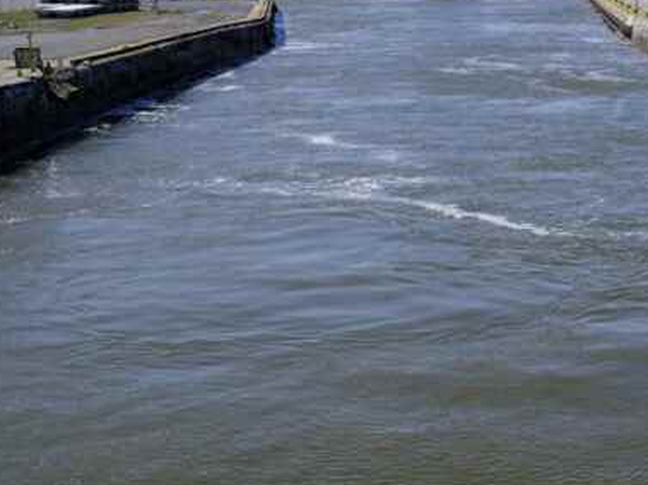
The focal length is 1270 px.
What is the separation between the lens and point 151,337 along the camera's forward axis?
1385 cm

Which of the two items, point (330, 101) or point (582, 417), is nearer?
point (582, 417)

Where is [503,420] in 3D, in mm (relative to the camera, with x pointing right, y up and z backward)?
(1578, -1574, -11134)

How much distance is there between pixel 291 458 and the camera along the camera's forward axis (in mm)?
10541

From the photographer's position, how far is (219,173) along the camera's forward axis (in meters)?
24.6

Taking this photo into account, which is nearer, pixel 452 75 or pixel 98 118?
pixel 98 118

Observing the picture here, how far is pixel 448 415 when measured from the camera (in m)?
11.3

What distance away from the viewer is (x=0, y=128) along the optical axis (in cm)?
2775

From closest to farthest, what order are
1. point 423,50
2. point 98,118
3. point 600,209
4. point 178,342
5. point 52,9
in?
point 178,342, point 600,209, point 98,118, point 423,50, point 52,9

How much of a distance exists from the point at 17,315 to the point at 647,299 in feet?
23.8

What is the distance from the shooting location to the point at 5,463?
421 inches

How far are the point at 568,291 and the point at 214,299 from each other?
4212 mm

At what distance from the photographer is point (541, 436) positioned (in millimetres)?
10778

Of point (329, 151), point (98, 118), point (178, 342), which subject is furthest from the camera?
point (98, 118)

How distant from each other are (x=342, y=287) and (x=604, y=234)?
4.58m

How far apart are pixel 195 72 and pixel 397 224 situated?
30920 millimetres

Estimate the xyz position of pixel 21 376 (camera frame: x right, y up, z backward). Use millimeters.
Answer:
(-2937, -1306, -12819)

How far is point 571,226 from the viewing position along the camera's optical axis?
18.7 m

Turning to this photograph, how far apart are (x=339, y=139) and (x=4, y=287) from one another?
13.4 m

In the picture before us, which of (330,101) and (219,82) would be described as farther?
(219,82)

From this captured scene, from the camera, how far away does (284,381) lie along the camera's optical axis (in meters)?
12.3

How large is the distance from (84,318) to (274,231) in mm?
4756

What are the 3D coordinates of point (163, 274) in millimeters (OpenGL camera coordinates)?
(-2044, -401, -16592)
